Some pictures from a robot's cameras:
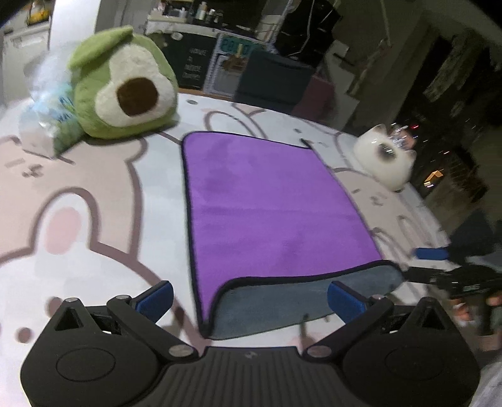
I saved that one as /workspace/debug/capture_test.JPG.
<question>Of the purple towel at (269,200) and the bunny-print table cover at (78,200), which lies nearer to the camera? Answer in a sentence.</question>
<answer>Of the bunny-print table cover at (78,200) and the purple towel at (269,200), the one nearer the lens is the bunny-print table cover.</answer>
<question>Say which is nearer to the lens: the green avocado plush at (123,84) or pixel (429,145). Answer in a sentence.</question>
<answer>The green avocado plush at (123,84) and pixel (429,145) differ in depth, and the closer of them is the green avocado plush at (123,84).</answer>
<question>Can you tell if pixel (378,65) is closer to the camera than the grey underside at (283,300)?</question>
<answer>no</answer>
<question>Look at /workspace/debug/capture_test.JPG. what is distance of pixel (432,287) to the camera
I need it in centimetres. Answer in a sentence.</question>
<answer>Pixel (432,287) lies at roughly 33.7 cm from the camera.</answer>
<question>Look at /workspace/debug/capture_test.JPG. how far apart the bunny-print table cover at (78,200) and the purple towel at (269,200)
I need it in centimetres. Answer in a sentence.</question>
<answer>The estimated distance from the purple towel at (269,200) to the bunny-print table cover at (78,200) is 24.5 cm.</answer>
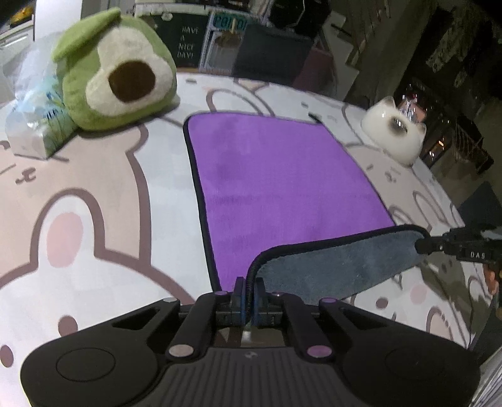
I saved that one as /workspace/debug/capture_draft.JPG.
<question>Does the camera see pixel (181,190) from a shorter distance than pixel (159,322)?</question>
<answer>no</answer>
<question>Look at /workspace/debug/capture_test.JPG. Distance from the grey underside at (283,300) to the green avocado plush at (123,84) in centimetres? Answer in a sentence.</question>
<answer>The vector from the green avocado plush at (123,84) to the grey underside at (283,300) has a length of 34.0 cm.</answer>
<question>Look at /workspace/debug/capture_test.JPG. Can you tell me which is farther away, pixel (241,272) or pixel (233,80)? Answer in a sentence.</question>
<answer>Depth comparison of pixel (241,272) and pixel (233,80): the farther is pixel (233,80).</answer>
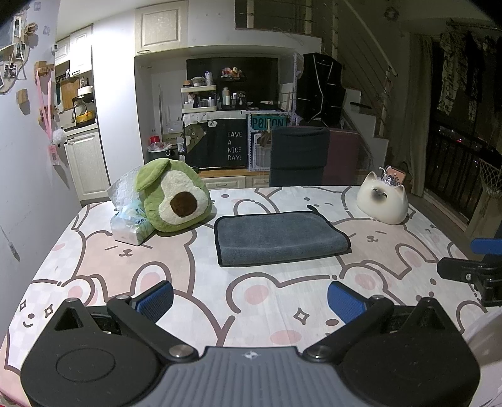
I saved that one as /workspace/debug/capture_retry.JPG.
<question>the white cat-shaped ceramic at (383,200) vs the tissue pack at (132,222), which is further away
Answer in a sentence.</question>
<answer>From the camera's viewpoint, the farther of the white cat-shaped ceramic at (383,200) and the tissue pack at (132,222) is the white cat-shaped ceramic.</answer>
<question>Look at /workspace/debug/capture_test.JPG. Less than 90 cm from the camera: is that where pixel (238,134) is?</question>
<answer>yes</answer>
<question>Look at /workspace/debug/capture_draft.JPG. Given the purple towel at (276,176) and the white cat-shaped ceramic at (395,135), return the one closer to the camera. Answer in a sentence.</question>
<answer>Between the purple towel at (276,176) and the white cat-shaped ceramic at (395,135), the one more in the foreground is the purple towel.</answer>
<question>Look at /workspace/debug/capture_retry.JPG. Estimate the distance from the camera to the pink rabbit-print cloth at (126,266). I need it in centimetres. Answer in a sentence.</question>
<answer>Measured from the camera, the pink rabbit-print cloth at (126,266) is 46.2 cm away.</answer>
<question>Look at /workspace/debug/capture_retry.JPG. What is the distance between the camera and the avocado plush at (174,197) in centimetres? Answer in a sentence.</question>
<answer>The distance between the camera and the avocado plush at (174,197) comes out to 53.7 cm.</answer>
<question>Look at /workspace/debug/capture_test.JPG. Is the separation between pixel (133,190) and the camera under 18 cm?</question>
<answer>no</answer>
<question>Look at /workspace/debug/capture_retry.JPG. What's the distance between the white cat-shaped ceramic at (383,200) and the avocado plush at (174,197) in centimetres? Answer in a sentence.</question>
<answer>The distance of the white cat-shaped ceramic at (383,200) from the avocado plush at (174,197) is about 56.5 cm.</answer>
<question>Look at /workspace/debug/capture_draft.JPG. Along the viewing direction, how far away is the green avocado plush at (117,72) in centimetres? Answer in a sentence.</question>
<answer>Judging by eye, the green avocado plush at (117,72) is 20.8 cm from the camera.</answer>
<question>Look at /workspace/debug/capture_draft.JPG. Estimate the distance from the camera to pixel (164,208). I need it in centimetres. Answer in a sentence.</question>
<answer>The z-distance from the camera to pixel (164,208) is 22.3 cm.</answer>
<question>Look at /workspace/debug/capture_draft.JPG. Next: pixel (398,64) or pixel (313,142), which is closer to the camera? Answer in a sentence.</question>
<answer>Pixel (398,64) and pixel (313,142) differ in depth, and the closer of them is pixel (313,142).</answer>
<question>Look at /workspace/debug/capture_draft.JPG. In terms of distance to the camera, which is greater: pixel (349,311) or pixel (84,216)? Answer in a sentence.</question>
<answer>Of pixel (349,311) and pixel (84,216), the more distant from the viewpoint is pixel (84,216).</answer>
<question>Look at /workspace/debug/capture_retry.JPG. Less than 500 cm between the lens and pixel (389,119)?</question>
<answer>yes</answer>
